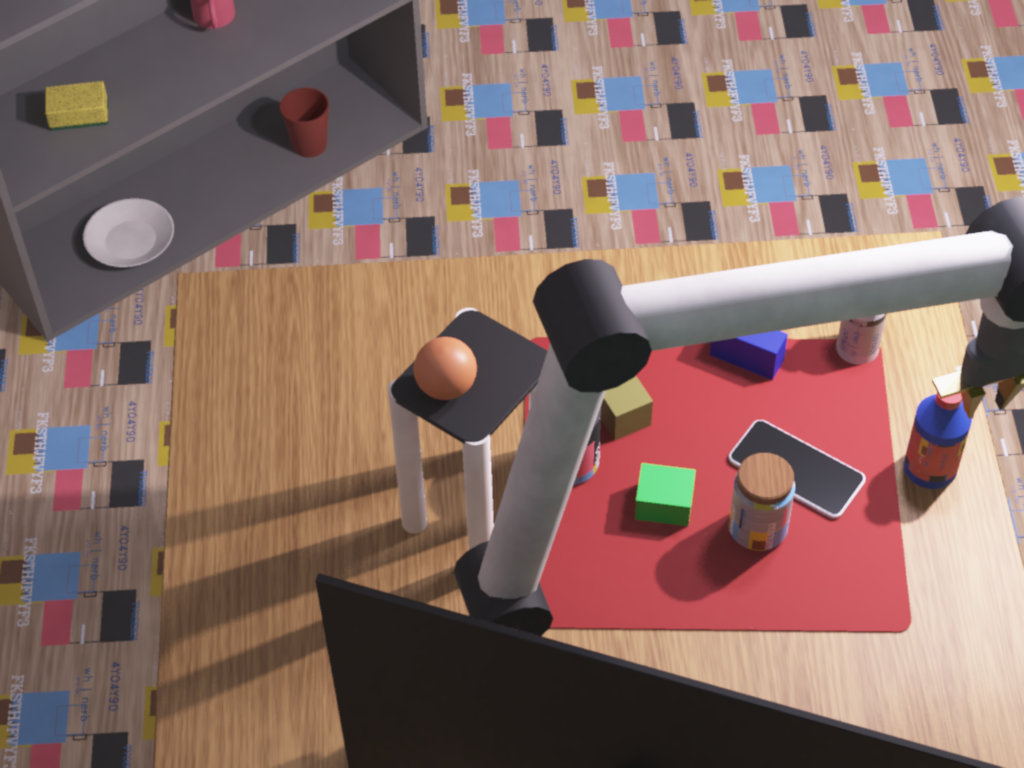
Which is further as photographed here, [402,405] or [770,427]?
[770,427]

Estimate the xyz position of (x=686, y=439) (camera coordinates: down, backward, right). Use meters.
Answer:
(0.067, -2.465, 0.211)

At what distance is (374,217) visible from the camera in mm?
3584

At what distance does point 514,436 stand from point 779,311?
27.65 inches

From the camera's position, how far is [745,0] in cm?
390.0

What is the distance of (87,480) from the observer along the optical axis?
3.258 metres

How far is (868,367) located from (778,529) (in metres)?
0.301

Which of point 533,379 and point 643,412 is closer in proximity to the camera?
point 533,379

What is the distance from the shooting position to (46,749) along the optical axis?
2975mm

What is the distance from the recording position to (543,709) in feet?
6.075

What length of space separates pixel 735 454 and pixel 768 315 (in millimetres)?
634

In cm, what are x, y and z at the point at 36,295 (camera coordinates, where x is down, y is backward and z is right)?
(-14.5, -333.3, -77.9)

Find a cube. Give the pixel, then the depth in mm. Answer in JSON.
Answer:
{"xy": [626, 409], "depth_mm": 2431}

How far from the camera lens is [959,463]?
7.880 ft

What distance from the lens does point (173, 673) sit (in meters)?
2.287

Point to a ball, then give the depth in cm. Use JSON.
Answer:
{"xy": [445, 368], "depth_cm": 212.5}

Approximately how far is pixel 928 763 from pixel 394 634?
18.94 inches

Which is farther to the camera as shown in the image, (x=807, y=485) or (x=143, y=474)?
(x=143, y=474)

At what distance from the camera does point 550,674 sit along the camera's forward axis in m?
1.794
